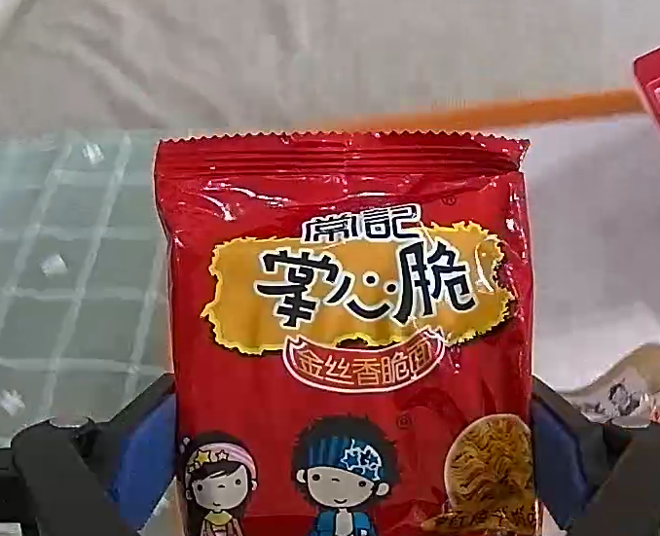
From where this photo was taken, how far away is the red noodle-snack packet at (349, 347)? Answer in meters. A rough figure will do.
approximately 0.13 m

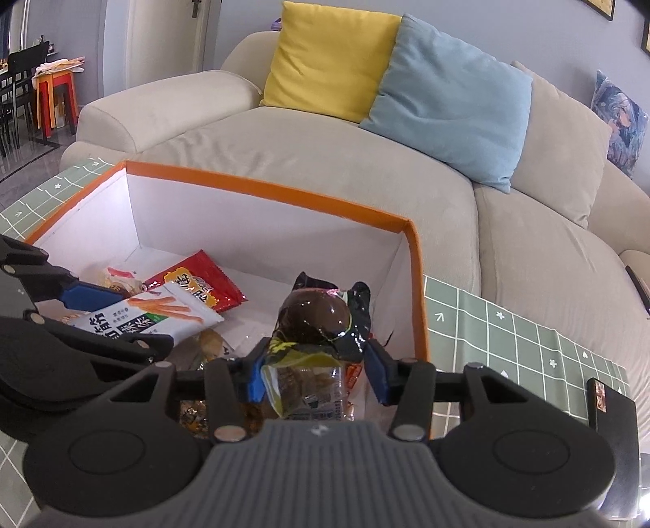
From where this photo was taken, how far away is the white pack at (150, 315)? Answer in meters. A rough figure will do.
approximately 0.18 m

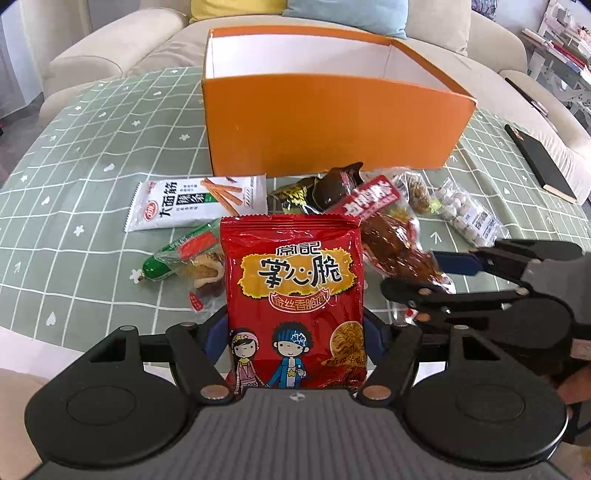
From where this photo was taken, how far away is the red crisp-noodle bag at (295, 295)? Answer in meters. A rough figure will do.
approximately 0.14 m

